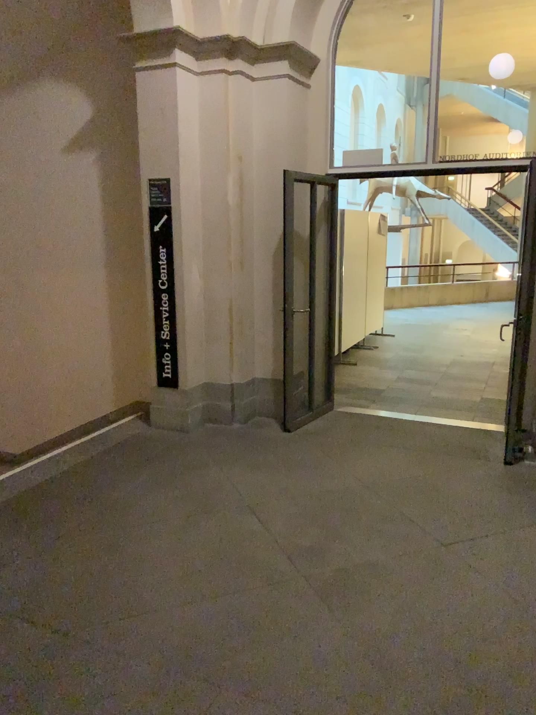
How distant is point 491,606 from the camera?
269cm

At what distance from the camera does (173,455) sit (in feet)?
14.8

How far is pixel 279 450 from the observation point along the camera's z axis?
4.61m

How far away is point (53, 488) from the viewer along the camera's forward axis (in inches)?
154

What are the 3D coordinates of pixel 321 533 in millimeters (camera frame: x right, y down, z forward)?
(292, 1001, 3346)

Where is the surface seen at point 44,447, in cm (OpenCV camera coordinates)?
(-176, 72, 468)

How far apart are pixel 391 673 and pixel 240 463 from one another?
2.20 meters

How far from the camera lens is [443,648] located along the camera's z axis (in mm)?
2432

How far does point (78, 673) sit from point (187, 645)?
427 millimetres

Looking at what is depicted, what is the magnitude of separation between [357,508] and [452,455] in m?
1.17

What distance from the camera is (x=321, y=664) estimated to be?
2.33 m

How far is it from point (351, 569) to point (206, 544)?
31.2 inches

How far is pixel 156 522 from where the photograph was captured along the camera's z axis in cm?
347

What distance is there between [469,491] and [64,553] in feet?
8.15

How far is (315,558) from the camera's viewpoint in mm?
3090

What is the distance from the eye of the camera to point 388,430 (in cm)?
498

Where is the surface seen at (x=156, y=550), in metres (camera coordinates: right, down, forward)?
(-0.60, 1.04, 3.16)
